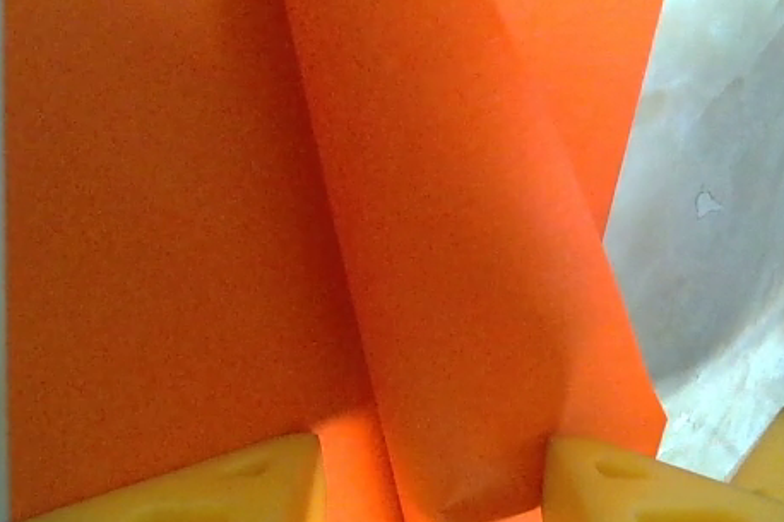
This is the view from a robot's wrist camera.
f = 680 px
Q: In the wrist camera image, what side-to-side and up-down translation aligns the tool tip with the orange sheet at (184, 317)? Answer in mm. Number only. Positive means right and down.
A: [-27, -31]
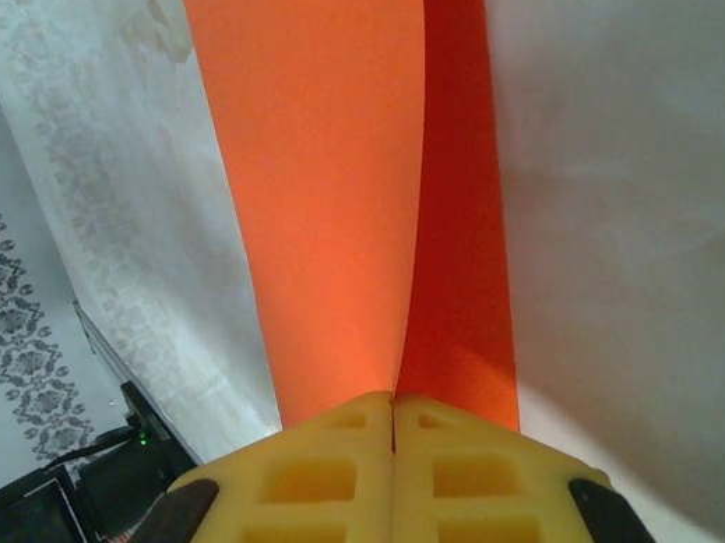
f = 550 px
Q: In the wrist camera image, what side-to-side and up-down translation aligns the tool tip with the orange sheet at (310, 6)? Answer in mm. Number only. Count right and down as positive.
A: [-15, -63]
